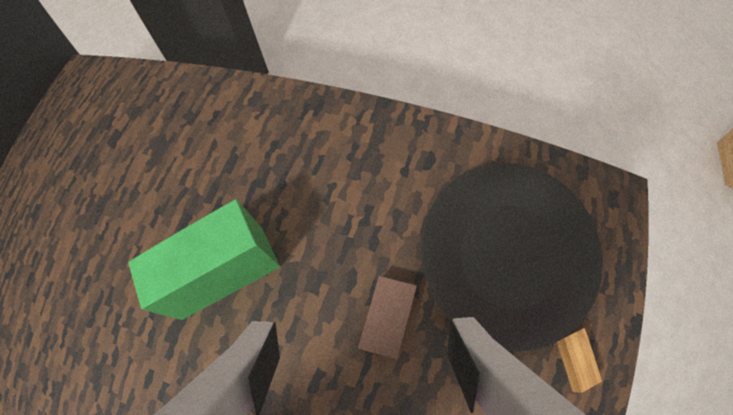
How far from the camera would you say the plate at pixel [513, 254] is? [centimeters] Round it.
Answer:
39 centimeters
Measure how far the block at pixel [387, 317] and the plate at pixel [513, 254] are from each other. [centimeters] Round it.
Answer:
16 centimeters
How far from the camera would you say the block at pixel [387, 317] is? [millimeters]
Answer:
352 millimeters
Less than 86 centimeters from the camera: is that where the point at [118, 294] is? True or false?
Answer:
true
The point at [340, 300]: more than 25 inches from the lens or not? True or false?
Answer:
false
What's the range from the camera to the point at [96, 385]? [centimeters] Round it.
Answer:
34 centimeters
